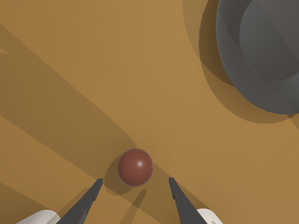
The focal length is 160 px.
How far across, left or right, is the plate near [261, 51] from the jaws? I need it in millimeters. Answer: The side offset from the fingertips to the plate near [261, 51] works out to 162 mm right.
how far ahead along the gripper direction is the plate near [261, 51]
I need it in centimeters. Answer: Looking down the gripper's axis, the fingertips are behind the plate near [261, 51] by 6.6 cm.
